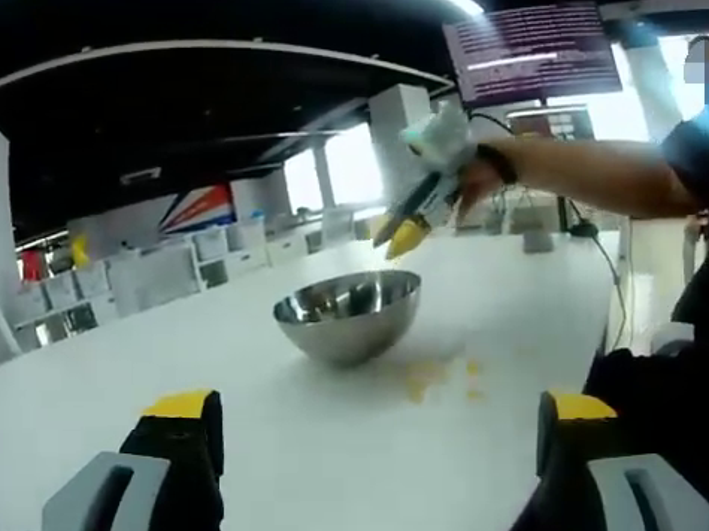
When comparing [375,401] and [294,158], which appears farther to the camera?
[294,158]

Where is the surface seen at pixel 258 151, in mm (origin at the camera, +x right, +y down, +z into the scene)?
(-1889, -2179, 5672)

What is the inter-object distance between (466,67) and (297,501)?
1155 mm

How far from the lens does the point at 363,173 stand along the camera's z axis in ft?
17.279

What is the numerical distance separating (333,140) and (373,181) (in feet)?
3.596

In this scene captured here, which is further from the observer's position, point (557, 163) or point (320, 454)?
point (557, 163)

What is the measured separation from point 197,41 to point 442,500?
324.5cm

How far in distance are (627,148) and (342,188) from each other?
17.863 ft

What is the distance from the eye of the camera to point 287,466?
9.30 inches

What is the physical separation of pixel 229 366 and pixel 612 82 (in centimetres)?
130.2

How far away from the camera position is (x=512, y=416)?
23.0 cm

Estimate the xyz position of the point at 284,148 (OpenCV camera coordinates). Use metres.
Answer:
(-1.376, -2.219, 5.679)

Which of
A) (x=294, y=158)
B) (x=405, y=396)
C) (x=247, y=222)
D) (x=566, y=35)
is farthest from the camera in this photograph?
(x=294, y=158)

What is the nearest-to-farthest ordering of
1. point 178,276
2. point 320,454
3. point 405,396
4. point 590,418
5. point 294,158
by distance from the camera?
point 590,418 → point 320,454 → point 405,396 → point 178,276 → point 294,158

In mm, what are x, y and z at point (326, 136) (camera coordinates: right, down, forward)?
(-543, -2326, 5393)

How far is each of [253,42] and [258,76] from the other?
93.1cm

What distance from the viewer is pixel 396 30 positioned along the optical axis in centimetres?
280.4

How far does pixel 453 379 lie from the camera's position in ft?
1.034

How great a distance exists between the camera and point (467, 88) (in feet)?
2.927

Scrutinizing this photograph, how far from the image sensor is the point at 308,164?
565.6cm

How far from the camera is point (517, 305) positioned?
1.453ft

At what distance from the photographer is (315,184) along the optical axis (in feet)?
18.664

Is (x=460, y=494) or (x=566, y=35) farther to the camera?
(x=566, y=35)
